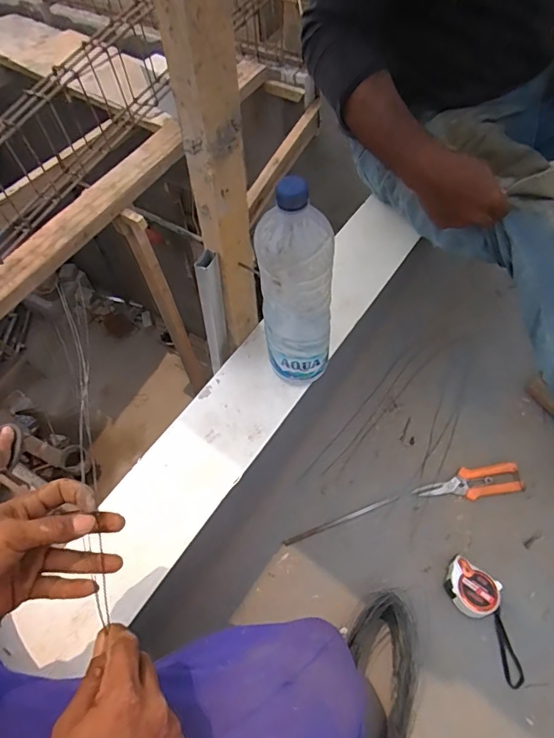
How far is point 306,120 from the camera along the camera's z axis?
2.29 meters

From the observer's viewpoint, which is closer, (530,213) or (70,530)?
(70,530)

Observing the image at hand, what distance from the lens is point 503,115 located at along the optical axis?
28.43 inches

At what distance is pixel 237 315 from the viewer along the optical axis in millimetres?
681

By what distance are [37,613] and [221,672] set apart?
24.6 centimetres

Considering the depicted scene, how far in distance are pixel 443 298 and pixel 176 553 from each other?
72.2cm

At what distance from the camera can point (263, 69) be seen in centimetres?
222.8

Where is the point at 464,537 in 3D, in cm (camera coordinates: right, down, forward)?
(30.5, 27.4, 75.8)

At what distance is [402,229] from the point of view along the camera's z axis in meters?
0.82

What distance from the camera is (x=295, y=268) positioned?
0.48 metres

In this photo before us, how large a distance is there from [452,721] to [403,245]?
0.72 m

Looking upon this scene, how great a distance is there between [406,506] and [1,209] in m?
2.10

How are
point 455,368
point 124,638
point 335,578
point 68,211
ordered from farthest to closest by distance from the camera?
1. point 68,211
2. point 455,368
3. point 335,578
4. point 124,638

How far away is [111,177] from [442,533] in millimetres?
1774

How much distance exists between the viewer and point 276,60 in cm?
231.2

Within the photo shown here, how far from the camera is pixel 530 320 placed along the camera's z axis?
0.67 meters

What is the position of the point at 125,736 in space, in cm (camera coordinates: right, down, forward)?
(-10.2, 24.6, 31.2)

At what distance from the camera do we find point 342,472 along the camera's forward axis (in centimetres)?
81.0

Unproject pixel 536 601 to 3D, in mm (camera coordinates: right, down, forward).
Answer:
(394, 353, 709)

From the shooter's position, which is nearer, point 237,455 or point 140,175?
point 237,455

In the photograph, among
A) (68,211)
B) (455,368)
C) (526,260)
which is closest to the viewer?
(526,260)

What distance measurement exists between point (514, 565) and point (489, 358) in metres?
0.38
